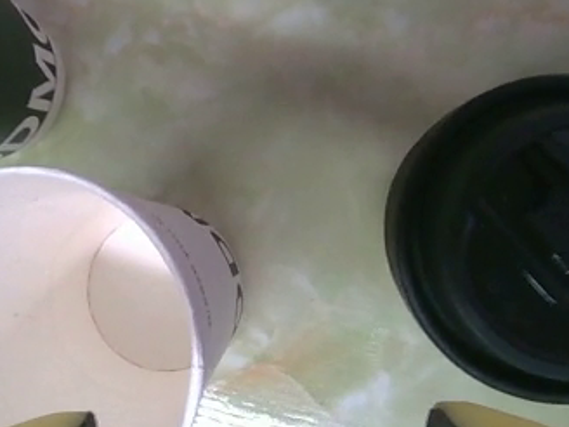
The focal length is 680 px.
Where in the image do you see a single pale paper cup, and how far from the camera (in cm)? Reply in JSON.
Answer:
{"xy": [19, 339], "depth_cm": 22.0}

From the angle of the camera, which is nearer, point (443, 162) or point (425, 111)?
point (443, 162)

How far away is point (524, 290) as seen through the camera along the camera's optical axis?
0.176 metres

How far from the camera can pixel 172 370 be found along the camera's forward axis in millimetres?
265

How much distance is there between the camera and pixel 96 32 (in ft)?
0.874

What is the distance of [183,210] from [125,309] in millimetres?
52

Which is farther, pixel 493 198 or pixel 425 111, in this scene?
pixel 425 111

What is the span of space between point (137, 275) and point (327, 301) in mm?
75

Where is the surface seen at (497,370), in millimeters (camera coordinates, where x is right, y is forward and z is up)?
(56, 184, -41)

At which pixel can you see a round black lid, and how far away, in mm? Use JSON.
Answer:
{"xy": [561, 235], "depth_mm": 174}

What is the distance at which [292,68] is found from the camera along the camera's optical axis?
0.255 meters

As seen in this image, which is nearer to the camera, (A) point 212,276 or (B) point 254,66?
(A) point 212,276

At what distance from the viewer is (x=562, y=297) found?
0.175 meters

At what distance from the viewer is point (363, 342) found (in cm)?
25.5

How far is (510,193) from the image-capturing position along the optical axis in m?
0.173

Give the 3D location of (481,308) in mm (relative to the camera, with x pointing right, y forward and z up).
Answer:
(50, 177, -24)

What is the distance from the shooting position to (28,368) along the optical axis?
0.715 feet

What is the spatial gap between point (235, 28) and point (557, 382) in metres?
0.165
